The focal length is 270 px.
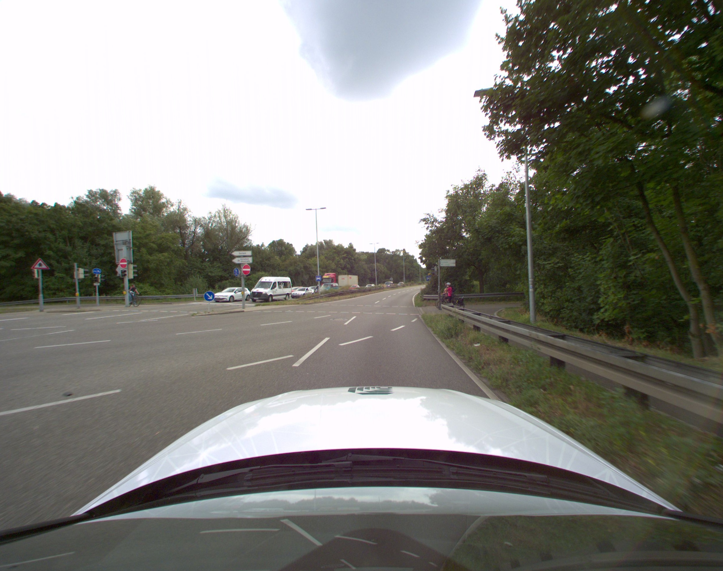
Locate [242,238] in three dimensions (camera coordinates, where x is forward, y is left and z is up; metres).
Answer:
(58.95, 26.98, 9.69)

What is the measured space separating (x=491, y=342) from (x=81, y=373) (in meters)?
8.00

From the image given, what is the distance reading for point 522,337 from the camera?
16.2 feet

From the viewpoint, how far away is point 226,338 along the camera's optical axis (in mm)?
8000

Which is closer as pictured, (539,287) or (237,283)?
(539,287)

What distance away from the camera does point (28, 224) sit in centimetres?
2776

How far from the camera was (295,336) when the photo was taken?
8261 mm

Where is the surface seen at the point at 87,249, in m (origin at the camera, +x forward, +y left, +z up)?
(31.10, 32.11, 3.92)

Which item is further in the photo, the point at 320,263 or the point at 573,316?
the point at 320,263

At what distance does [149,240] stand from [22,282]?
43.3 ft

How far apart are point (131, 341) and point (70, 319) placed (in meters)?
10.3

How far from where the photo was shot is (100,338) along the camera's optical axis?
27.3ft

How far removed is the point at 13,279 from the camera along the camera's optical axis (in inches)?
1197

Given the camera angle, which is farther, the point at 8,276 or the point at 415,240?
the point at 8,276

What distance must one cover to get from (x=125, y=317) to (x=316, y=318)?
35.3ft

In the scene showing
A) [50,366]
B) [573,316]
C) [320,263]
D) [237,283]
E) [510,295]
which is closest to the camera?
[50,366]

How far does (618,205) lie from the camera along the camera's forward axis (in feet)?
46.7

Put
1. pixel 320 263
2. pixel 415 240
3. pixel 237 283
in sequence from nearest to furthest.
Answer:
pixel 415 240 < pixel 237 283 < pixel 320 263

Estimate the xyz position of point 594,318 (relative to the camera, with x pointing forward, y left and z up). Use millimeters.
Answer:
(8217, -6929, -1040)

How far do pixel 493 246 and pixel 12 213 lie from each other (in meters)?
46.2

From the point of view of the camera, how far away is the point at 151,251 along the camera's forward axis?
122 feet

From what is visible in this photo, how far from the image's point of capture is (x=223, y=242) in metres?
54.2

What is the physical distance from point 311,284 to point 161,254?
1304 inches
